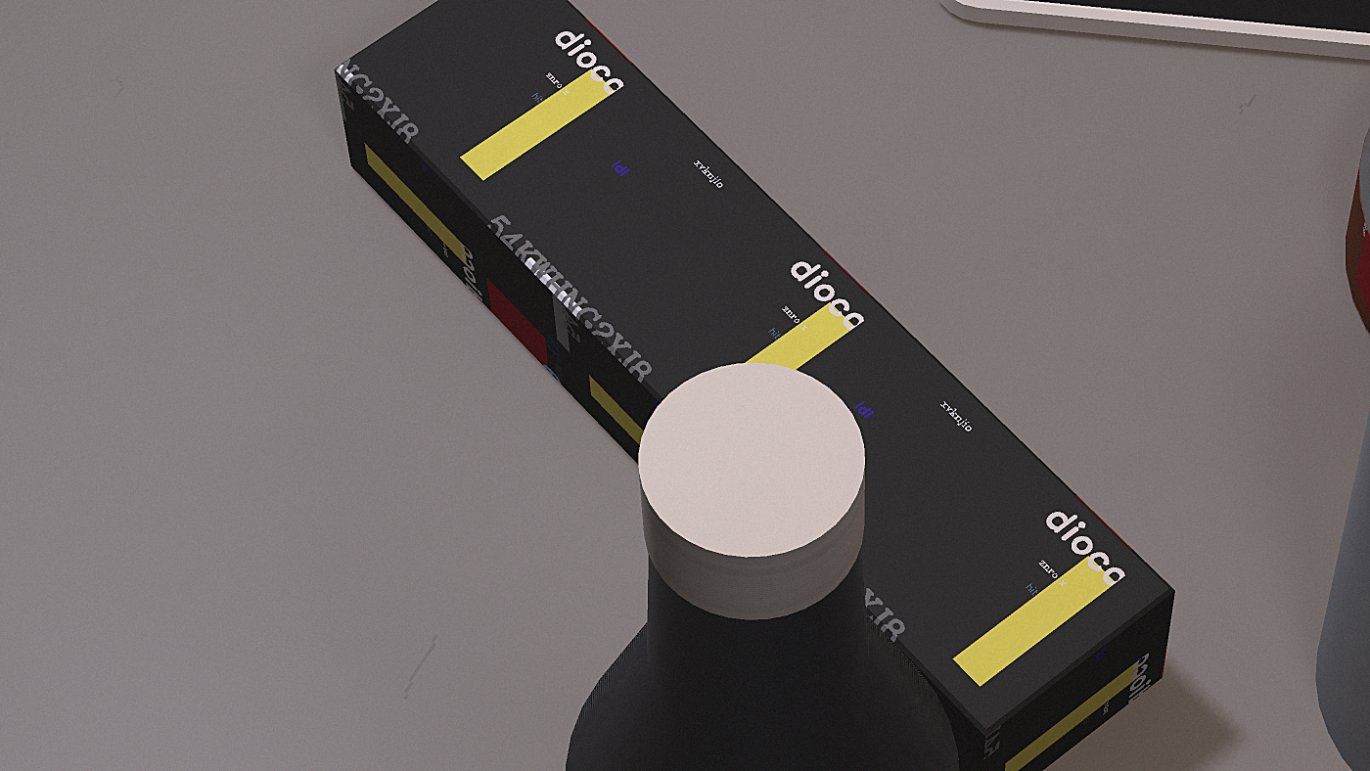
The box at (730, 279) — depth? In metres, please. Reply in plain English. From the viewpoint of this photo, the box at (730, 279) is 0.778 m away.
Depth reading at the point at (784, 684)? In metres, please. Reply in plain English. The distance between the camera and the point at (784, 684) comes out to 0.552 m.
If you stretched a string from the box at (730, 279) straight to the point at (545, 194), how long would it be? In metres, please. Reply in plain English. The straight-line distance between the box at (730, 279) and the point at (545, 194) is 0.042 m.
